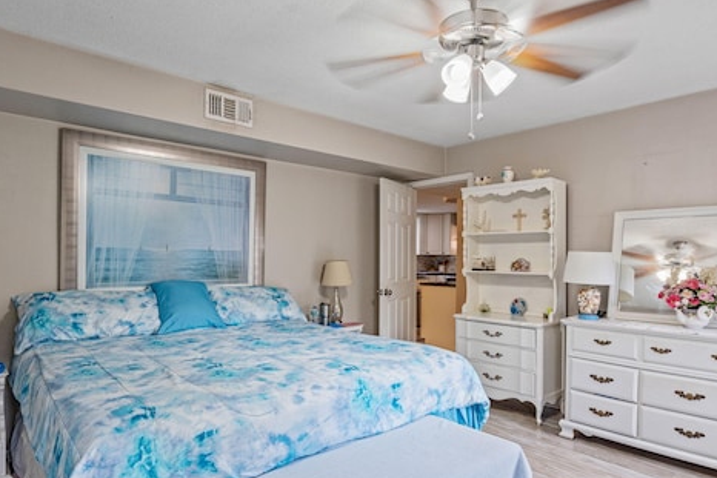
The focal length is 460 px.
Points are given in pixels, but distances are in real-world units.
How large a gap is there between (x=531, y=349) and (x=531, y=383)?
10.5 inches

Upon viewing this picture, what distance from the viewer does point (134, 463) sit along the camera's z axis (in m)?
1.37

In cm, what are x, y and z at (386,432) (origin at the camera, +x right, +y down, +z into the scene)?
(13, 89, 205)

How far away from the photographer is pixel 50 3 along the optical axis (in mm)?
2188

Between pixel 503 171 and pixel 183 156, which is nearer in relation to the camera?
pixel 183 156

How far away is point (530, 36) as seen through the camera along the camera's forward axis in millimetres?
2452

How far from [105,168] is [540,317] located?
11.9 ft

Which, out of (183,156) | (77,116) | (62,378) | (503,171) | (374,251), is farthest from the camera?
(374,251)

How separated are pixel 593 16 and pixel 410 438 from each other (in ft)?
7.13

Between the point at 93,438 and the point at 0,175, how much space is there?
2.26 metres

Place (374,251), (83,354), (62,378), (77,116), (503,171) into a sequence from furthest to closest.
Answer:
(374,251)
(503,171)
(77,116)
(83,354)
(62,378)

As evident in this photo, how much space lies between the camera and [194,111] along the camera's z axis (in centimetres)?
312

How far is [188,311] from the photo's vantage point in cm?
309

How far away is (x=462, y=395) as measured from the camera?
8.26 feet

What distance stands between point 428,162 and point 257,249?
202 cm

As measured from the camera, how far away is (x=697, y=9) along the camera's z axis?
2220 millimetres

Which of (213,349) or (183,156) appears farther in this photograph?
(183,156)

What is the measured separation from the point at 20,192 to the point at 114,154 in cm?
63

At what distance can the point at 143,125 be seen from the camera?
3122 mm

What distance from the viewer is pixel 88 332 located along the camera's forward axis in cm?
271

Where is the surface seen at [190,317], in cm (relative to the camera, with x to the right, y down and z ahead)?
(-116, 54, 308)

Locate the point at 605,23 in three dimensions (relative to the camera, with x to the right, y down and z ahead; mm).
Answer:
(1229, -1067, 2345)
